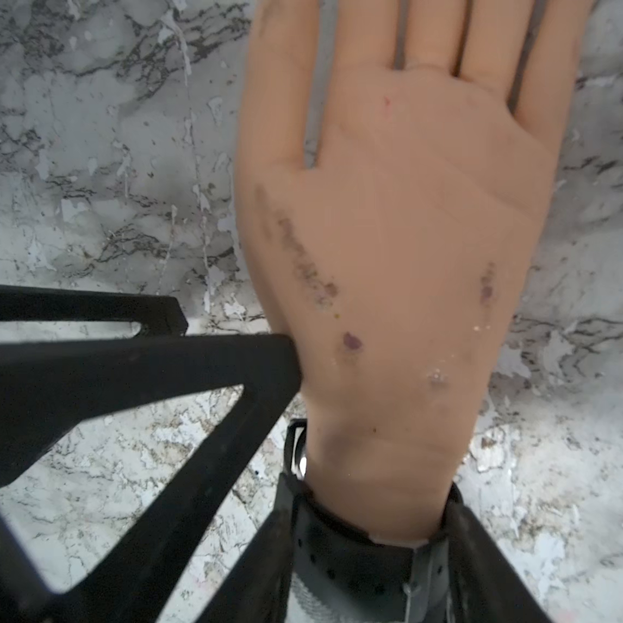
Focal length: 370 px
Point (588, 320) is zero millimetres above the table.
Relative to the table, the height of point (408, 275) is forty-two millimetres.
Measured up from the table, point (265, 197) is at fifty-three millimetres.
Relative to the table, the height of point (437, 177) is thirty-five millimetres.
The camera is one hundred thirty-three millimetres above the table.
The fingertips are fifty-two millimetres off the table.
